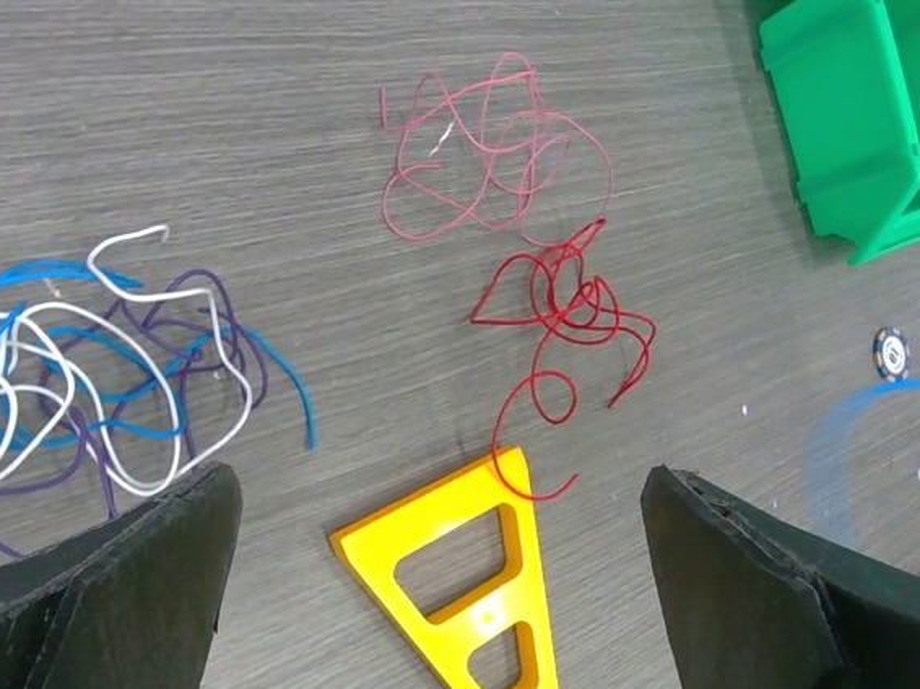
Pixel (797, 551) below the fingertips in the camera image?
Yes.
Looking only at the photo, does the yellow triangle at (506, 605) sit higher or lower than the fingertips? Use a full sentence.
In the photo, the yellow triangle at (506, 605) appears lower than the fingertips.
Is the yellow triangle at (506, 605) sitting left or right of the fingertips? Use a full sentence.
The side of the gripper that the yellow triangle at (506, 605) is on is the right.
